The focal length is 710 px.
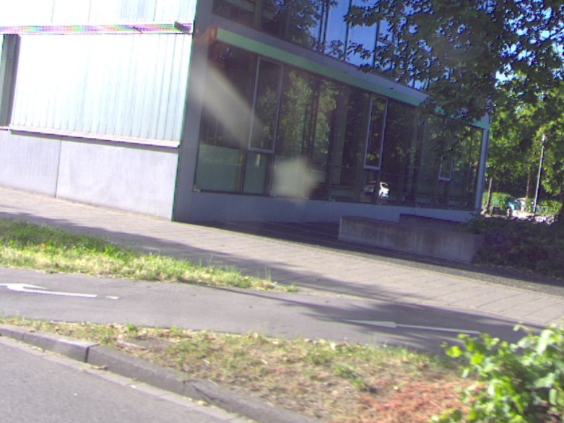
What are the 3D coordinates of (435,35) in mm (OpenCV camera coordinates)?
(2886, -3194, 13074)

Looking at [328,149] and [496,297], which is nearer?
[496,297]

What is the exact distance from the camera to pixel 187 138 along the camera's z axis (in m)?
14.9

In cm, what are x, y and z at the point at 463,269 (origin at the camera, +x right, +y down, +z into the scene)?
(315, 97, 1208)

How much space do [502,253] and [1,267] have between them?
8.66m

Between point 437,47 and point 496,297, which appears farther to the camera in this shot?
point 437,47

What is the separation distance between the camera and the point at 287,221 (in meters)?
17.8

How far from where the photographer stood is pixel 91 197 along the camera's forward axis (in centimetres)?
1633

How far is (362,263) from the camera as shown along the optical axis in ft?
37.8

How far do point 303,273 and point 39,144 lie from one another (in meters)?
9.81

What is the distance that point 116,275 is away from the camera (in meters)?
9.01

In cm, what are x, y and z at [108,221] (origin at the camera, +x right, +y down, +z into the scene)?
(-316, 18, 1381)

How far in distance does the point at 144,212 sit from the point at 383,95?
828 cm

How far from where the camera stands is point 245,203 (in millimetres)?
16458

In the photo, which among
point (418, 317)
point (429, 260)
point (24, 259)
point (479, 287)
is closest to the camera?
point (418, 317)

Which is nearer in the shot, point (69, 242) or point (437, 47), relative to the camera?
point (69, 242)

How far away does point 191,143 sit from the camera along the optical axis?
1496 centimetres

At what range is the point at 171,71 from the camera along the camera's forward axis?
49.2ft

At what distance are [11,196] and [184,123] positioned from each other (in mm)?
4499

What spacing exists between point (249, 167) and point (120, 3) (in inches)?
175

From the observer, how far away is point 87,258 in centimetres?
973

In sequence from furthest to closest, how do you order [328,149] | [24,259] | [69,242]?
[328,149]
[69,242]
[24,259]

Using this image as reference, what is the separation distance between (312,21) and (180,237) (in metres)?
7.92
